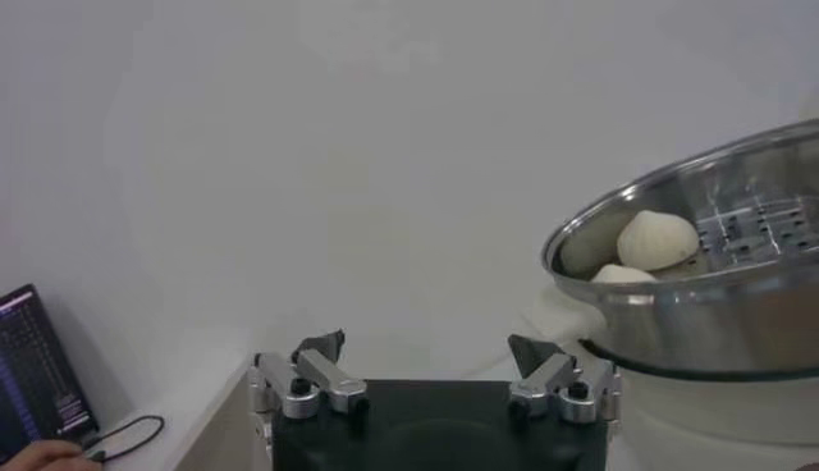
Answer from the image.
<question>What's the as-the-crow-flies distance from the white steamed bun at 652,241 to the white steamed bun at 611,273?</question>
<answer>About 0.109 metres, straight-line.</answer>
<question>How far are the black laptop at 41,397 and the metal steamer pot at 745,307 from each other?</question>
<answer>0.893 metres</answer>
